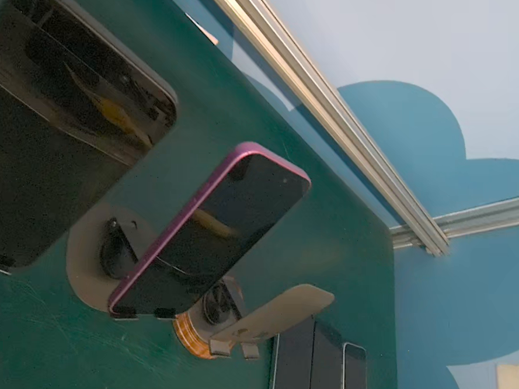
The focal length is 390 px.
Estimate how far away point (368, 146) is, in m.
0.549
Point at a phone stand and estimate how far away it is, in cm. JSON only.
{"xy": [110, 238], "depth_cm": 30.2}
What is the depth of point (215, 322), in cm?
36.8
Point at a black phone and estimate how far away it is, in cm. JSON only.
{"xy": [289, 388], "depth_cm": 45.7}
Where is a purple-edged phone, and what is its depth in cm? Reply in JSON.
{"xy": [254, 187], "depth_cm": 22.5}
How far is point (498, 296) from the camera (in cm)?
70.7
